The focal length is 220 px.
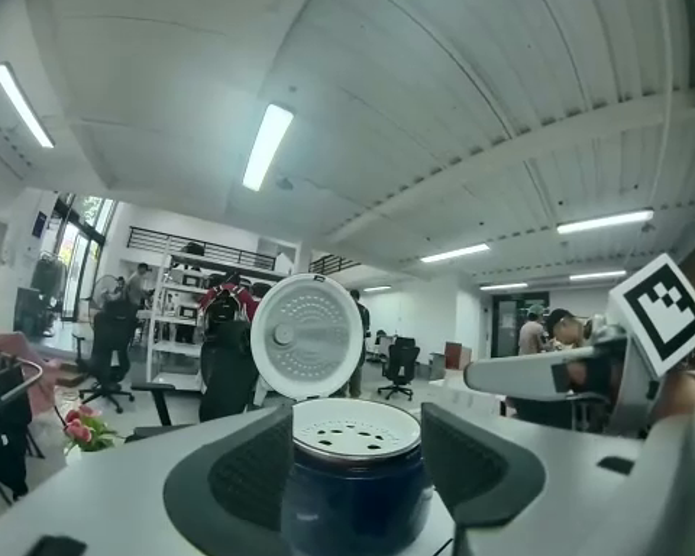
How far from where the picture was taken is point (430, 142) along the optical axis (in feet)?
6.099

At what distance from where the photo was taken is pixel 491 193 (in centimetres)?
235.3

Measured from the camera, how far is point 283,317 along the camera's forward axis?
41.8 cm

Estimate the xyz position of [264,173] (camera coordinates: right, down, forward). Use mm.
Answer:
(-811, -1035, 2004)

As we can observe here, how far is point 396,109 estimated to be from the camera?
1573mm

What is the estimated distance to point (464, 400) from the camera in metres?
1.297

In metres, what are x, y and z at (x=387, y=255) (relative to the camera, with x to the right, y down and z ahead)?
(0.908, -0.525, 4.961)

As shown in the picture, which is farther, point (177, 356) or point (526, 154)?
point (177, 356)

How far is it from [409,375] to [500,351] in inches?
134.00

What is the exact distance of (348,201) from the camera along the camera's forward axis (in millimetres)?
3080

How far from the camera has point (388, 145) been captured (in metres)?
1.985

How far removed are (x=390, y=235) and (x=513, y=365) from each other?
3967 mm

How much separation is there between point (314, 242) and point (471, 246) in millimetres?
2746

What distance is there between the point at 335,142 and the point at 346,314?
2.081 meters

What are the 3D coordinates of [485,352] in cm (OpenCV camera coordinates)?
(373.0, 195.1, 500.1)

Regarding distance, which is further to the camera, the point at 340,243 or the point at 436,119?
the point at 340,243

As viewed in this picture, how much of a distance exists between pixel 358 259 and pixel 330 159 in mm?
2633

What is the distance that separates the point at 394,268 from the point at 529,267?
3.378 m

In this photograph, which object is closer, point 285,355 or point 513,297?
point 285,355

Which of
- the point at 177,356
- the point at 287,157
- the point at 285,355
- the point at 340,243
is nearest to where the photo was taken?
the point at 285,355

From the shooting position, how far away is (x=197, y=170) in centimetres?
232.2

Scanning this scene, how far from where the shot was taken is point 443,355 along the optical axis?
4.725 metres

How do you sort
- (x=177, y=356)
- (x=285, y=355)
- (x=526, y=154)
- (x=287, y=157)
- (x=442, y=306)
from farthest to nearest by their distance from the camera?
1. (x=442, y=306)
2. (x=177, y=356)
3. (x=287, y=157)
4. (x=526, y=154)
5. (x=285, y=355)
